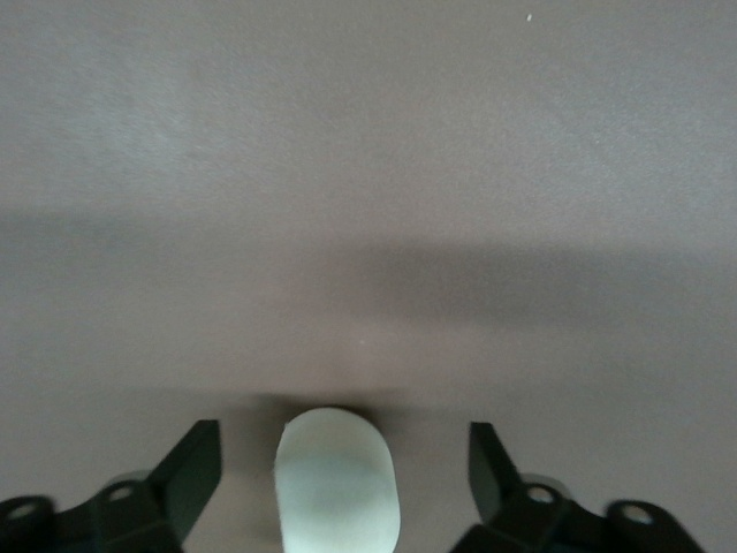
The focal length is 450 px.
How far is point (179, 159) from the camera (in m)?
0.165
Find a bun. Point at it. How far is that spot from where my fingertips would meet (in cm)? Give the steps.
Where the fingertips would meet: at (344, 450), depth ≈ 16.4 cm
Bun: at (336, 478), depth ≈ 15.9 cm
Forward = object depth − fingertip depth = 15.9 − 16.4 = -0.5 cm
Right of the fingertips ≈ -0.2 cm
Down from the fingertips ≈ 0.8 cm
Total distance = √(forward² + right² + down²) = √((-0.5)² + (-0.2)² + 0.8²) = 1.0 cm
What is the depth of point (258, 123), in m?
0.164
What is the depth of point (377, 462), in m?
0.170
